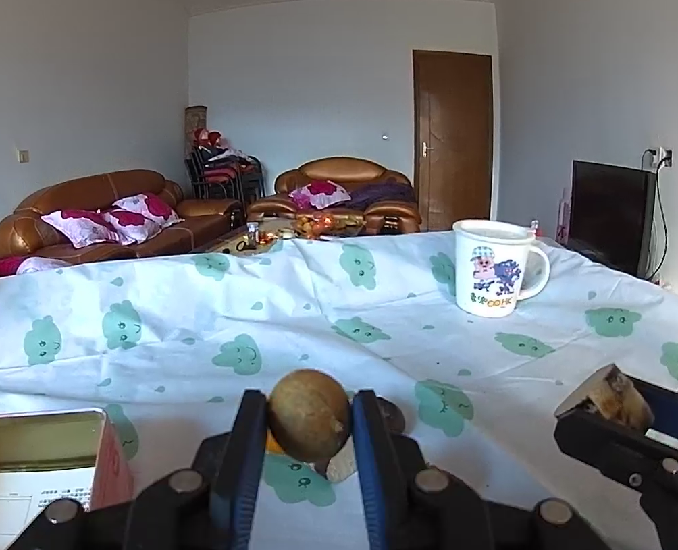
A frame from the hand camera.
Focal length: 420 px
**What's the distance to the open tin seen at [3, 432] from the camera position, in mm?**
About 180 mm

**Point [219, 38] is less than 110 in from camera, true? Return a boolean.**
False

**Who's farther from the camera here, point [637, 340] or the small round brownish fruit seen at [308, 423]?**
Point [637, 340]

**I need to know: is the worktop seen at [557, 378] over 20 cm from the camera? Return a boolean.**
True

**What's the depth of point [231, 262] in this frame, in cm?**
About 46.3 cm

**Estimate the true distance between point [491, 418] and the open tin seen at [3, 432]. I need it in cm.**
About 33.0 cm

